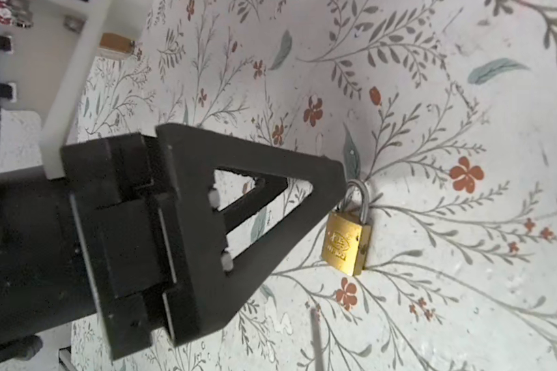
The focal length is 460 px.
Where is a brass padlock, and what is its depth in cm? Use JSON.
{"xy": [348, 232], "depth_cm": 21.9}
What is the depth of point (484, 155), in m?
0.178
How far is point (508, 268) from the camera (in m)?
0.169
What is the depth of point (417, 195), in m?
0.202
